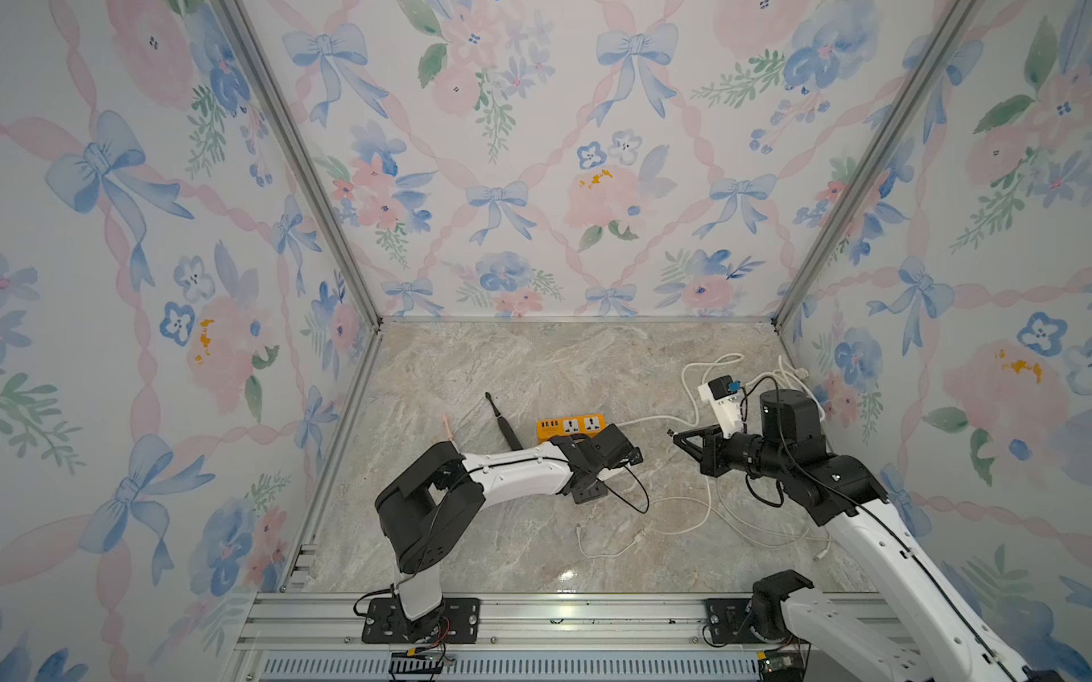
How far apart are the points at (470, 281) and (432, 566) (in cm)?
81.5
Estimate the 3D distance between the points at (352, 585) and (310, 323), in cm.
56.0
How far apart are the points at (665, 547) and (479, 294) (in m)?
0.793
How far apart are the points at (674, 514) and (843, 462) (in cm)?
42.0
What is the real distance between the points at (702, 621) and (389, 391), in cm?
84.8
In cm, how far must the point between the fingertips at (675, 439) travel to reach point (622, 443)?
10.3
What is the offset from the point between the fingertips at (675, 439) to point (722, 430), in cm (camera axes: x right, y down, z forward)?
4.4, -3.0, -9.1
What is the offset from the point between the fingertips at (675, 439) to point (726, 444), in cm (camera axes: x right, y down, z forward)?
4.9, -0.9, -9.4
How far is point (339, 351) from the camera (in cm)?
109.2
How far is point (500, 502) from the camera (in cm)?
49.8
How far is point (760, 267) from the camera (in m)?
1.131
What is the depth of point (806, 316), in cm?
116.2
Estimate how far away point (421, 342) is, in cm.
118.1
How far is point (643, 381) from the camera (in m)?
1.100
